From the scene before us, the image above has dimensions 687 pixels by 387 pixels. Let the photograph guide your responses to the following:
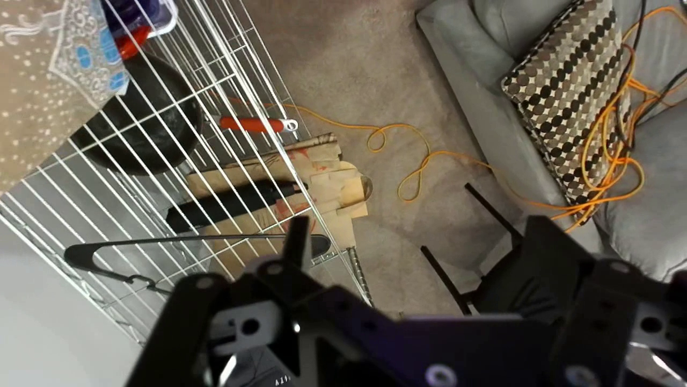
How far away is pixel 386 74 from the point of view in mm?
1575

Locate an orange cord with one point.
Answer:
[423,161]

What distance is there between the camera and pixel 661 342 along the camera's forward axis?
0.11m

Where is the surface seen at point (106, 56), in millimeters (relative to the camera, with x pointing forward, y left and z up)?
(434, 264, 153)

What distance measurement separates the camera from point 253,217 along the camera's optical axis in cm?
93.5

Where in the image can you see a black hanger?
(188, 240)

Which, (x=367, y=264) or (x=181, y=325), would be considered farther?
(x=367, y=264)

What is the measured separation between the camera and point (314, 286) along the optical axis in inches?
4.14

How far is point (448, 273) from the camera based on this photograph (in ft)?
7.02

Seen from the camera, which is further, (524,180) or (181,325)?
(524,180)

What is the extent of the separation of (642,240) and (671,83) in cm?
58.9

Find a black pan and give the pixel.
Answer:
[144, 123]

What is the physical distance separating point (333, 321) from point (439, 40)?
1.37 m

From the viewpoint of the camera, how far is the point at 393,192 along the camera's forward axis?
1837mm

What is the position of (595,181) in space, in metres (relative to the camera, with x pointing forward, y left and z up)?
(1.189, -0.753, 0.041)

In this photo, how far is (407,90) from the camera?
5.305ft

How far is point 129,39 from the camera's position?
0.63 metres

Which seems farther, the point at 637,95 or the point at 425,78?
the point at 425,78

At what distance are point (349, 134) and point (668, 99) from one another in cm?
115.2

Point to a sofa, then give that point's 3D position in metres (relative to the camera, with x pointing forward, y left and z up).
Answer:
(456, 92), at (1.494, -0.419, 0.389)

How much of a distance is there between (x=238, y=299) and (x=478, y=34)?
127.0 centimetres

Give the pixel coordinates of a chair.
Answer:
[514,274]
